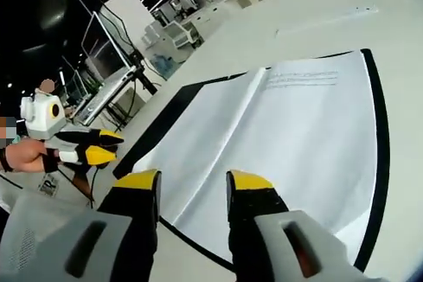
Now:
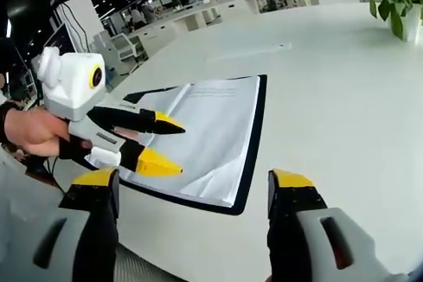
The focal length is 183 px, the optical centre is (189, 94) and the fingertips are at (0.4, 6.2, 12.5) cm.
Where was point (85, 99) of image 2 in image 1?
[50, 126]
